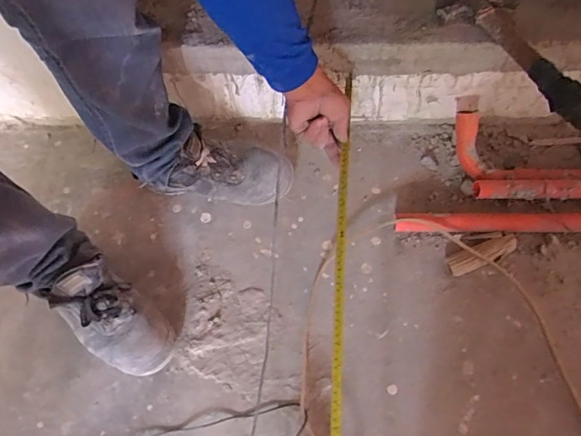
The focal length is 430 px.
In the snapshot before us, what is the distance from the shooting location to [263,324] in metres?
0.72

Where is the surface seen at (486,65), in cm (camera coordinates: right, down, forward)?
(31.6, -24.5, 69.2)

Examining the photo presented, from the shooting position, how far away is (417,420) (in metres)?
0.66

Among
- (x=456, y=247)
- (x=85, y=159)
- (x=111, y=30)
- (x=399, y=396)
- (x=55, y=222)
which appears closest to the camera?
(x=111, y=30)

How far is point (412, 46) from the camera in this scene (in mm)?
671

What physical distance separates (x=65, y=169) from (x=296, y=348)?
0.60m

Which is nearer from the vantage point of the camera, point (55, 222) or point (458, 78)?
point (55, 222)

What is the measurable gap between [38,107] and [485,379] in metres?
0.96

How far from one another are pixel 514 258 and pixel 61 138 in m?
0.92

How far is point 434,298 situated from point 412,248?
9.5 centimetres

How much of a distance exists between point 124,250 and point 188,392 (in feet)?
0.94

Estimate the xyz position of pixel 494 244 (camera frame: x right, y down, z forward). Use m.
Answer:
(0.361, 0.046, 0.760)

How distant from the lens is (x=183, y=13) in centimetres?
73.6

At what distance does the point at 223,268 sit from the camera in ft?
2.52

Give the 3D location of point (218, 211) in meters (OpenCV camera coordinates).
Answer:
(-0.136, -0.013, 0.815)

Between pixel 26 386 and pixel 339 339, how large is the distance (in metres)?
0.54

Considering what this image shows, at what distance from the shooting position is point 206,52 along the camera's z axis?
27.78 inches

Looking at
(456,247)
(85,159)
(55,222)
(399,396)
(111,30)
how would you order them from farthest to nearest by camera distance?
(85,159) > (456,247) > (399,396) > (55,222) > (111,30)

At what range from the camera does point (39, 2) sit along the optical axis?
0.43 m

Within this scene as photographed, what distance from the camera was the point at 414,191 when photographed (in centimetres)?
81.2

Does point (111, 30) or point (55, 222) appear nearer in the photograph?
point (111, 30)

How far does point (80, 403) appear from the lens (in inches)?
27.11
